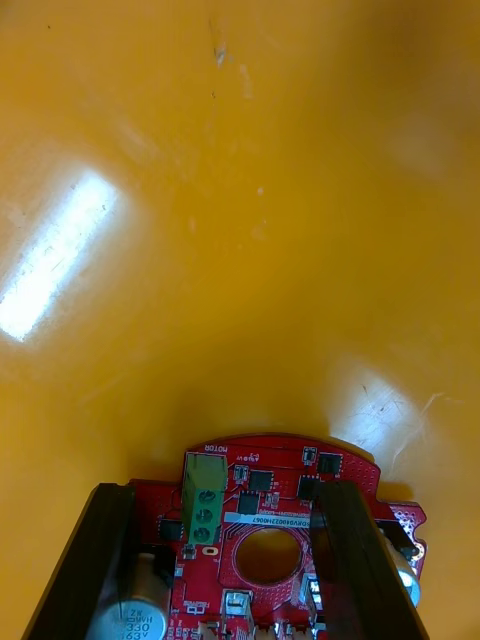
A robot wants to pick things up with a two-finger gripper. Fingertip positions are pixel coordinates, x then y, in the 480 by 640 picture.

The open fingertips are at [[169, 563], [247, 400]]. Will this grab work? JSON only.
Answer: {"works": false, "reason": "blocked"}

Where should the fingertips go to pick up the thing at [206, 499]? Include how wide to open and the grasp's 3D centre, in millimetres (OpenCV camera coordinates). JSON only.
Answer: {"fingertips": [[143, 493], [269, 498]], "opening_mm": 34, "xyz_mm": [-6, 50, 105]}

